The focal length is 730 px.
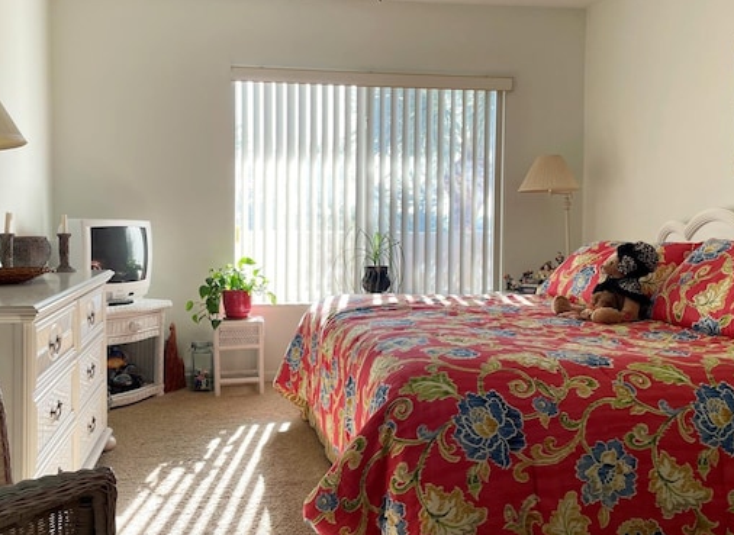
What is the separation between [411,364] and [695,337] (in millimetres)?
1194

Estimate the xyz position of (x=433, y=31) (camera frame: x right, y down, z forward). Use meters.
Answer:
(0.45, -1.62, 5.04)

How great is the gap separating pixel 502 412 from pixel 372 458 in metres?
0.34

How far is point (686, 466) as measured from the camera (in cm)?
187

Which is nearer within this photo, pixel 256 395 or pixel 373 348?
pixel 373 348

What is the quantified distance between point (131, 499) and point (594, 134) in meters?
3.90

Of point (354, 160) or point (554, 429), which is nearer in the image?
point (554, 429)

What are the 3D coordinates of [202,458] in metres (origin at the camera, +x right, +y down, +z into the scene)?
(-0.75, 0.87, 3.31)

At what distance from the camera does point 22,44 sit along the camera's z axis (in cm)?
384

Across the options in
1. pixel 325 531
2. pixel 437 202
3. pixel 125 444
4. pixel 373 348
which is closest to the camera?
pixel 325 531

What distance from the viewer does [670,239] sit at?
4.24 metres

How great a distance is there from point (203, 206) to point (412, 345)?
287cm

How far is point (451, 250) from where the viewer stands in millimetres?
5178

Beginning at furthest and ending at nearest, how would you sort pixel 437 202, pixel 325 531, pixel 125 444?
pixel 437 202 > pixel 125 444 > pixel 325 531

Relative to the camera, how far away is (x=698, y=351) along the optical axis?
2.27m

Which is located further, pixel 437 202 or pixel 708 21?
pixel 437 202

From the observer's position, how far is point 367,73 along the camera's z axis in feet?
16.1

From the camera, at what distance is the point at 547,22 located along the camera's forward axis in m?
5.19

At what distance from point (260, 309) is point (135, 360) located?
2.82 ft

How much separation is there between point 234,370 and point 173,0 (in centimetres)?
243

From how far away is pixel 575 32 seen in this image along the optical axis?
5.25 meters

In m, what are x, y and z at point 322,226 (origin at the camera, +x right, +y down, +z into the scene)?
(-0.30, -0.28, 4.99)

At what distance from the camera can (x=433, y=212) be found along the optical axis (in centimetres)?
513
